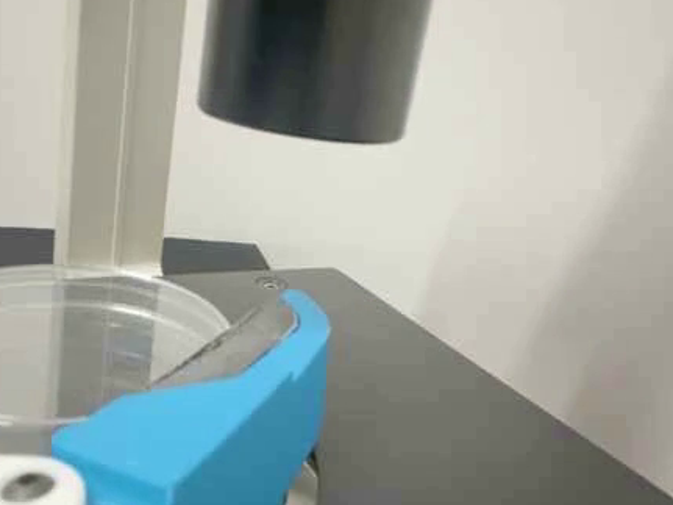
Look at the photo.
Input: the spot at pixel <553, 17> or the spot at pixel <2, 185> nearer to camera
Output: The spot at pixel <553, 17>.
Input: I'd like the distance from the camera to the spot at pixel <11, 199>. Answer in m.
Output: About 0.609 metres.
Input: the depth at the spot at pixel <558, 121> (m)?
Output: About 0.419 metres.
